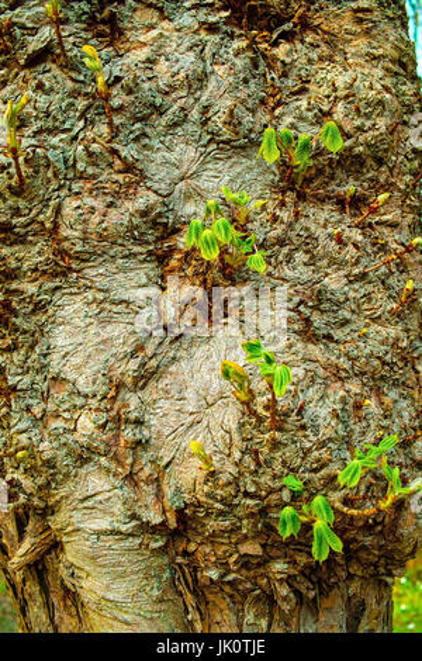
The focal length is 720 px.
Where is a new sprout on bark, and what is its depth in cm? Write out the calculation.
Position in the image: (100, 83)
Opposite edges: (89, 45), (111, 137)
Span in the image = √((111 − 89)² + (137 − 45)²) = 95 px
Real span ≈ 9.9 cm
Depth = focal length × real span ÷ span in the image = 720 × 9.9 ÷ 95 = 75.0 cm
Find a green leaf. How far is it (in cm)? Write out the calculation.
Position in the image: (320, 542)
Opposite edges: (318, 522), (321, 561)
Span in the image = √((321 − 318)² + (561 − 522)²) = 39 px
Real span ≈ 3.8 cm
Depth = focal length × real span ÷ span in the image = 720 × 3.8 ÷ 39 = 70.2 cm
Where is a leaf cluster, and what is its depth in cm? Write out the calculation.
Position in the image: (298, 146)
Opposite edges: (258, 153), (342, 139)
Span in the image = √((342 − 258)² + (153 − 139)²) = 85 px
Real span ≈ 9.0 cm
Depth = focal length × real span ÷ span in the image = 720 × 9.0 ÷ 85 = 76.2 cm
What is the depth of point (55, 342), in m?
0.80
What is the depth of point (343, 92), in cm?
82.5
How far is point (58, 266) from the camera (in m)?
0.80
